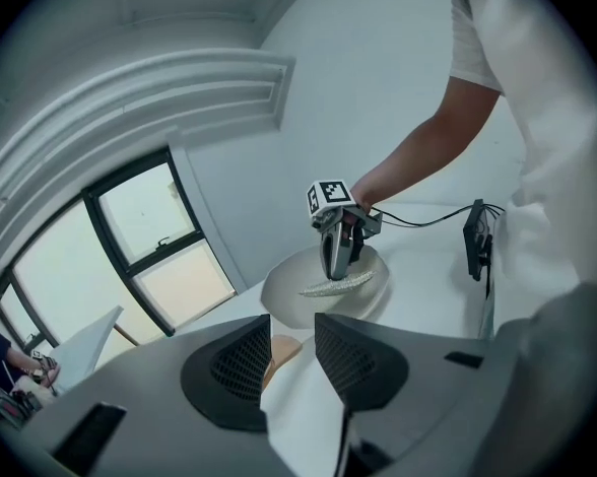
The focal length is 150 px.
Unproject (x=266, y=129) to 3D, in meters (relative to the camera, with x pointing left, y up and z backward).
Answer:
(0.302, 1.067, -1.293)

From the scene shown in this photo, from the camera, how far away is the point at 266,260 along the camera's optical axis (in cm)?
150.8

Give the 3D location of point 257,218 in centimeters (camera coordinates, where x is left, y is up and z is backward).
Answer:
(38.5, 18.7, -140.0)

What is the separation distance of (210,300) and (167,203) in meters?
1.14

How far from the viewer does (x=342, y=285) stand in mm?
245

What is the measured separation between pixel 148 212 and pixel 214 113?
3.541 feet

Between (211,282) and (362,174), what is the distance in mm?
1763

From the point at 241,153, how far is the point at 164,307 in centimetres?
175.1

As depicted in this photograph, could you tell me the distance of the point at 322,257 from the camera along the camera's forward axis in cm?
31.4

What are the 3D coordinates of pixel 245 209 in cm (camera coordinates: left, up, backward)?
(47.9, 26.3, -132.2)

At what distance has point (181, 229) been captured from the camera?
4.133 feet

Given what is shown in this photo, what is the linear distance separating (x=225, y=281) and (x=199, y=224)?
0.75m

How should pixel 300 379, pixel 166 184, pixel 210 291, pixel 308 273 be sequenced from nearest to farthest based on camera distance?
pixel 300 379 → pixel 308 273 → pixel 166 184 → pixel 210 291

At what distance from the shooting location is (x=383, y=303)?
324 millimetres

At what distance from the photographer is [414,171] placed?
0.841 ft

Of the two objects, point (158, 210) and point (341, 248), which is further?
point (158, 210)

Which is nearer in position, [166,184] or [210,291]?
[166,184]

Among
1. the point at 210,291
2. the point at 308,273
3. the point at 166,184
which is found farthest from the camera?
the point at 210,291

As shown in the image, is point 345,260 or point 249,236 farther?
point 249,236

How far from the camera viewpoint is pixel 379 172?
28.8 cm

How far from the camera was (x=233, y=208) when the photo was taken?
1257 mm

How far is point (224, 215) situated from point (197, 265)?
65.6 centimetres

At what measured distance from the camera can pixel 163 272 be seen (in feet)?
3.96
